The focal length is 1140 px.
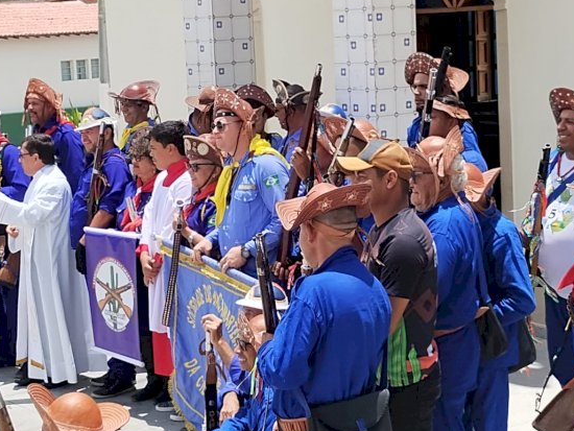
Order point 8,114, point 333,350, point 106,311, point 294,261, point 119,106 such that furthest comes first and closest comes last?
point 8,114, point 119,106, point 106,311, point 294,261, point 333,350

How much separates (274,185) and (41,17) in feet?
138

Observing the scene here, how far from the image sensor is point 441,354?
5.29m

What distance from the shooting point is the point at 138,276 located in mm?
7470

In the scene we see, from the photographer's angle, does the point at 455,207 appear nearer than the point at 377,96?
Yes

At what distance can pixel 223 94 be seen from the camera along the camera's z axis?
260 inches

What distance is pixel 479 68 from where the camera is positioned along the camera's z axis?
1061cm

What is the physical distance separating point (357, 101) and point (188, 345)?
7.82 ft

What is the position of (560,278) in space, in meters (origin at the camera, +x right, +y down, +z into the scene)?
(1.45, 0.33, 6.10)

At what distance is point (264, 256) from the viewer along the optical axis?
452 cm

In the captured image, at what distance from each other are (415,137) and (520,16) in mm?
2078

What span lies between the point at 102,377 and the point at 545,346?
3.22 m

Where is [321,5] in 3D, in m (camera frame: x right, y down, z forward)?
(0.34, -2.05, 11.18)

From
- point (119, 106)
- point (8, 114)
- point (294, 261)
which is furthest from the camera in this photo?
point (8, 114)

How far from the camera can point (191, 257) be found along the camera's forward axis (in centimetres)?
676

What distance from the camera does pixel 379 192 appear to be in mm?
4798

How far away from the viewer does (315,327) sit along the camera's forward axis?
405 centimetres

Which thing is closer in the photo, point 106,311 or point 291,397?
point 291,397

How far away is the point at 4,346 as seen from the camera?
8781mm

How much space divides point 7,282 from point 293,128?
2.46 m

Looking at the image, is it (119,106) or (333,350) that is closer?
(333,350)

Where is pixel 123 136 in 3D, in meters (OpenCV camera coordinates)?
(-1.30, -0.63, 9.02)

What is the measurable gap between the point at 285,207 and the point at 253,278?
1.51 m
